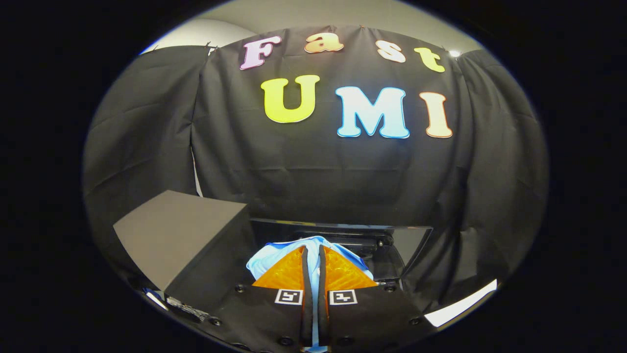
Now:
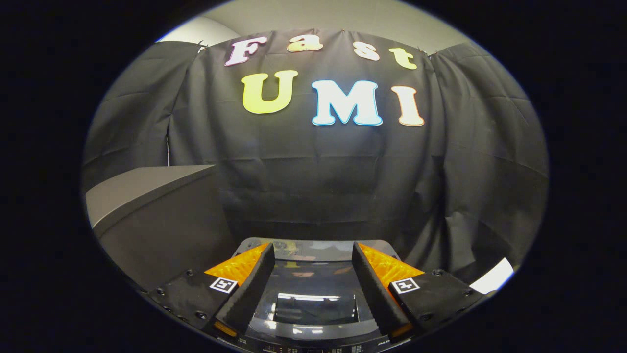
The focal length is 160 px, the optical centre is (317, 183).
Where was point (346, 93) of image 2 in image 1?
[372, 102]
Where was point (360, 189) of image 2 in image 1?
[383, 200]
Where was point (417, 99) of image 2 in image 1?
[446, 108]
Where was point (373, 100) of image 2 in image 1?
[401, 110]
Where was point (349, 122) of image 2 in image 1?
[376, 134]
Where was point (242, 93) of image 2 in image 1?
[263, 101]
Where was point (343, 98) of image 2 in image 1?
[369, 108]
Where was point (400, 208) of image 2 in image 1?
[419, 219]
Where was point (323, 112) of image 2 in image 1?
[348, 122]
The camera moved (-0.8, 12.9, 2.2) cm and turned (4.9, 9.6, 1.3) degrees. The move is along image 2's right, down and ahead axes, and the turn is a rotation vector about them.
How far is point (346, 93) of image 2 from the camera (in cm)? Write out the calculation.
Same point in image 1: (372, 102)
Lens distortion: too large to triangulate
Depth by eye ≈ 68.5 cm
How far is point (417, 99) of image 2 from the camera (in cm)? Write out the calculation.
Same point in image 1: (446, 108)
Lens distortion: too large to triangulate
Depth by eye ≈ 67.1 cm
